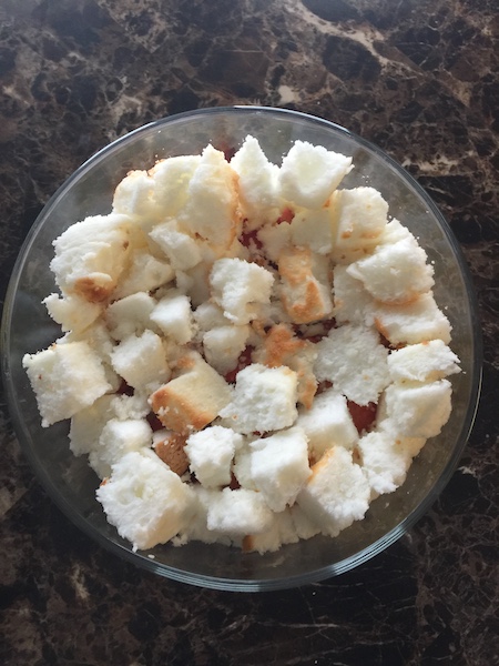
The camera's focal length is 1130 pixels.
Quick one: depth of the white cake cube near [145, 500]?
[a] 488 mm
[b] 323 mm
[c] 214 mm
a
In this picture, how far from the camera is the cubed angel food cake near [243, 350]?
[a] 1068 mm
[b] 516 mm
b
Distance of pixel [471, 234] from the lens?
[a] 571 mm
[b] 322 mm
[c] 1013 mm
[d] 182 mm
a
Give me the range from the camera to pixel [60, 73].
[a] 293 mm
[b] 412 mm
[c] 578 mm
[d] 209 mm
c
How far is the white cake cube near [145, 500] away from the cubed angel food cake near [243, 350]?
[a] 14 mm
[b] 82 mm
[c] 25 mm
[d] 45 mm
b
How far back from the lens is pixel [191, 2]?
[a] 580 mm
[b] 1120 mm
[c] 301 mm
a
Based on this photo, what's the distance between pixel [471, 234] and pixel [191, 2]?
[a] 124 mm
[b] 186 mm
b
